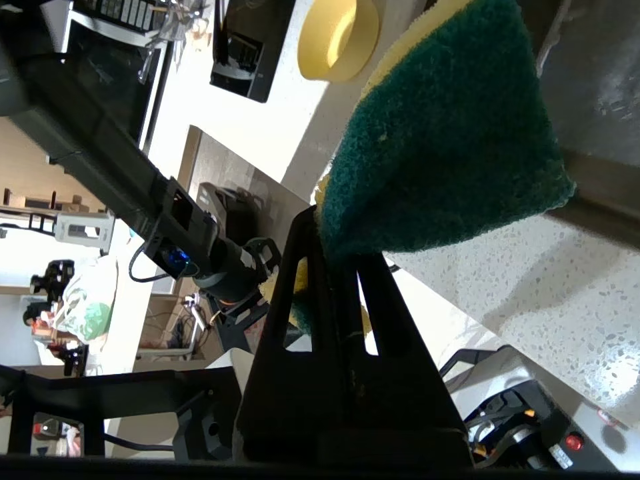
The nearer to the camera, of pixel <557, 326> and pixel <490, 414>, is pixel <557, 326>.
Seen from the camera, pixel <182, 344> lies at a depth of 3331 mm.
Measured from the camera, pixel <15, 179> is 2974 mm away.
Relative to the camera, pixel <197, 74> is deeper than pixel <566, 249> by 756 mm.
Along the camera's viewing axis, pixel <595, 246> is 298 mm out.
